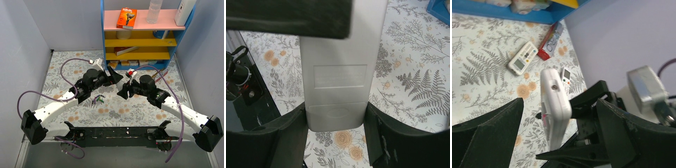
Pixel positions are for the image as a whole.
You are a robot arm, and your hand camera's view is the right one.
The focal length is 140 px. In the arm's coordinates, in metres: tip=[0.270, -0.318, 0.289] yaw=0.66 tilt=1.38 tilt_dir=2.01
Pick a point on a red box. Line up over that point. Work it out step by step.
Red box: pixel (551, 41)
Spot straight below the gripper: (472, 122)
Error right in the image: about 0.173 m
Error up in the image: about 0.309 m
Image right, in the arm's axes = (cos(yaw), sin(yaw)) = (cos(0.66), sin(0.66)) = (0.790, 0.613)
Image up, in the arm's axes = (-sin(yaw), cos(yaw)) = (-0.613, 0.790)
Move = error right * image right + error up * image up = 0.173 * (0.790, 0.613) + 0.309 * (-0.613, 0.790) = (-0.053, 0.350) m
Target = tip + move = (0.270, -0.318) + (-0.053, 0.350) = (0.217, 0.032) m
Length of the move = sqrt((-0.053)^2 + 0.350^2) = 0.354 m
Lined up before the move (within 0.02 m)? 0.354 >= 0.02, so no
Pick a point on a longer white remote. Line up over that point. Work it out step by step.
Longer white remote: pixel (523, 63)
Spot straight below the gripper: (472, 122)
Error right in the image: about 0.088 m
Error up in the image: about 0.186 m
Image right, in the arm's axes = (cos(yaw), sin(yaw)) = (cos(0.66), sin(0.66)) = (0.790, 0.613)
Image up, in the arm's axes = (-sin(yaw), cos(yaw)) = (-0.613, 0.790)
Move = error right * image right + error up * image up = 0.088 * (0.790, 0.613) + 0.186 * (-0.613, 0.790) = (-0.044, 0.201) m
Target = tip + move = (0.270, -0.318) + (-0.044, 0.201) = (0.226, -0.117) m
Length of the move = sqrt((-0.044)^2 + 0.201^2) = 0.206 m
Lined up before the move (within 0.02 m)? 0.206 >= 0.02, so no
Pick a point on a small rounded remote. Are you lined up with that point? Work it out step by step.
Small rounded remote: pixel (566, 75)
Spot straight below the gripper: (472, 122)
Error right in the image: about 0.291 m
Error up in the image: about 0.221 m
Image right, in the arm's axes = (cos(yaw), sin(yaw)) = (cos(0.66), sin(0.66)) = (0.790, 0.613)
Image up, in the arm's axes = (-sin(yaw), cos(yaw)) = (-0.613, 0.790)
Move = error right * image right + error up * image up = 0.291 * (0.790, 0.613) + 0.221 * (-0.613, 0.790) = (0.094, 0.353) m
Target = tip + move = (0.270, -0.318) + (0.094, 0.353) = (0.364, 0.035) m
Length of the move = sqrt(0.094^2 + 0.353^2) = 0.365 m
Lined up (within 0.02 m)? 0.365 >= 0.02, so no
